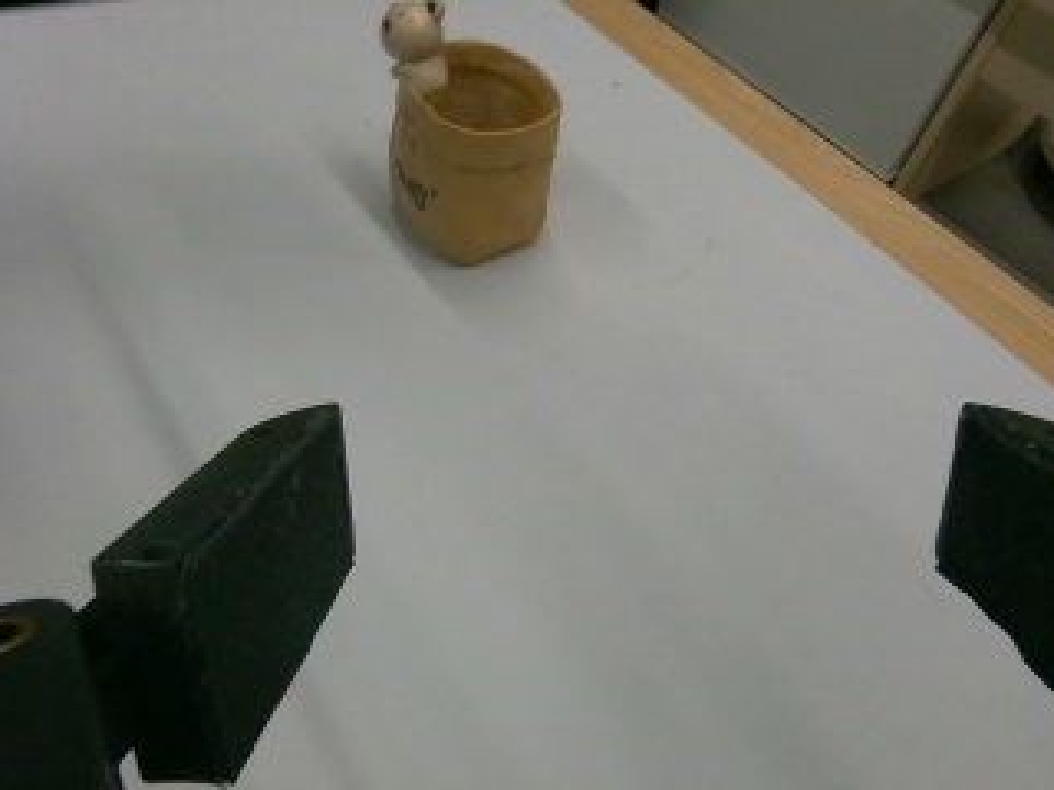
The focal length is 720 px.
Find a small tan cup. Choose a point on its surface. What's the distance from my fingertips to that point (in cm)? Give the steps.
Where the fingertips would meet: at (637, 449), depth ≈ 11.2 cm
Small tan cup: at (472, 139), depth ≈ 29.8 cm
Ahead = object depth - fingertip depth = 29.8 - 11.2 = 18.6 cm
Right of the fingertips ≈ -5.4 cm
Down from the fingertips ≈ -11.6 cm
Straight-line distance = √(ahead² + right² + down²) = √(18.6² + (-5.4)² + (-11.6)²) = 22.6 cm
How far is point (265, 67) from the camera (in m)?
0.43
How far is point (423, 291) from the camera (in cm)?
34.1
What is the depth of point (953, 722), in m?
0.26
